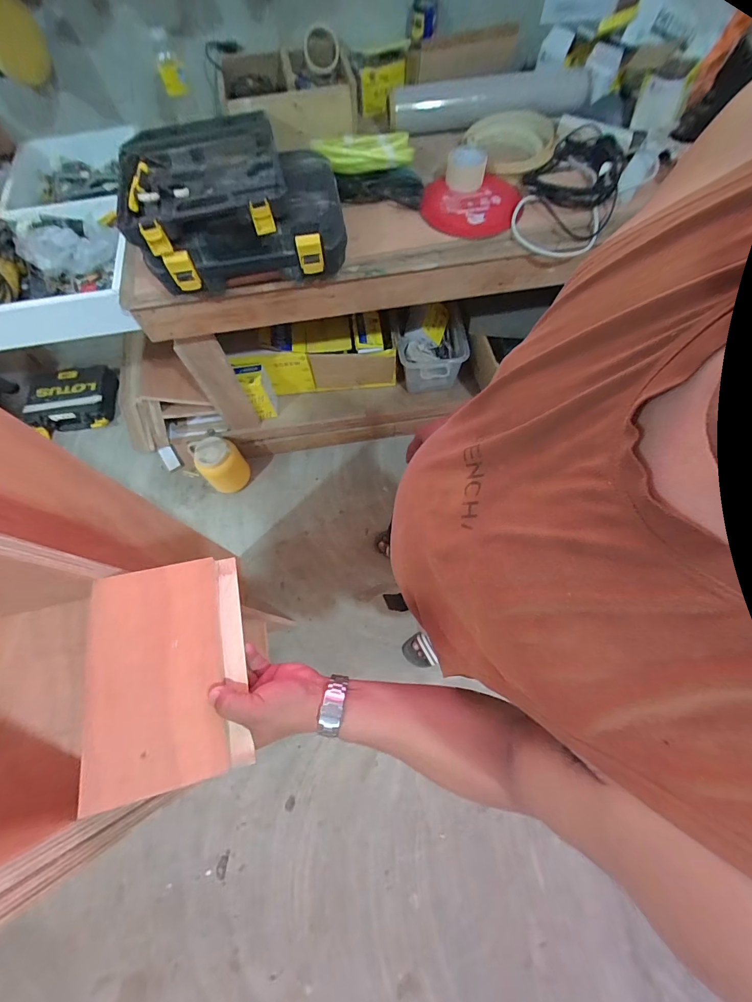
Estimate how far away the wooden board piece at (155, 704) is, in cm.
40.2
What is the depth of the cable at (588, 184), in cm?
89.8
